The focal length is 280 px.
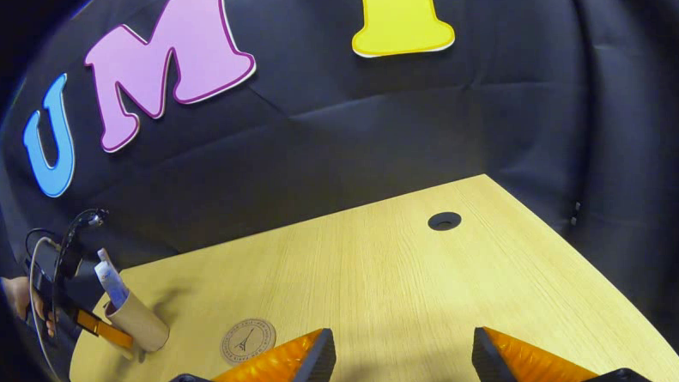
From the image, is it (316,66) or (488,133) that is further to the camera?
(488,133)

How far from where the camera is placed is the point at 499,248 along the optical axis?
0.308 metres

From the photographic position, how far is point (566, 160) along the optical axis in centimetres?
41.5

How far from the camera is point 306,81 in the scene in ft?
1.352

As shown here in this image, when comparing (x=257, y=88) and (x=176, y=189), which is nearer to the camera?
(x=257, y=88)

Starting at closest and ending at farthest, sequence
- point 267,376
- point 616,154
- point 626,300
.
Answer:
point 267,376, point 626,300, point 616,154

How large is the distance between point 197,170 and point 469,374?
543 mm

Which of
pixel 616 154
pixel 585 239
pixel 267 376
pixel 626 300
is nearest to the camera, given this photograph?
pixel 267 376

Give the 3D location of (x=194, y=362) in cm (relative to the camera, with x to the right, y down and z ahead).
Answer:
(-22.1, 25.2, 27.1)

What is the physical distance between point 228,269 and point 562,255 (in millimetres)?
551

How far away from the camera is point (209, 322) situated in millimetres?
352

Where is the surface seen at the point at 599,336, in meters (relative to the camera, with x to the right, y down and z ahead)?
(0.228, 0.149, 0.129)

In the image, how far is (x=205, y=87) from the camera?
39.3cm

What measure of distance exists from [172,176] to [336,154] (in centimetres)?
33.5

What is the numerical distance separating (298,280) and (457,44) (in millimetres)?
497

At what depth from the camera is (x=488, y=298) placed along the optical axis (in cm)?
24.2

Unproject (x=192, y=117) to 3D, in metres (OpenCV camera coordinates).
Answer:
(-0.264, -0.148, 0.420)

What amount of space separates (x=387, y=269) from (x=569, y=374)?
0.303m

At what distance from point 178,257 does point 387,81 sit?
2.172 ft

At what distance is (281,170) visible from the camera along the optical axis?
501 millimetres

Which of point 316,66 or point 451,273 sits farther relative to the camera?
point 316,66

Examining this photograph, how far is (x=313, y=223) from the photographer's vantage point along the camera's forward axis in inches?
21.84

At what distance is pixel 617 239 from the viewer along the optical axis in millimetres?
323
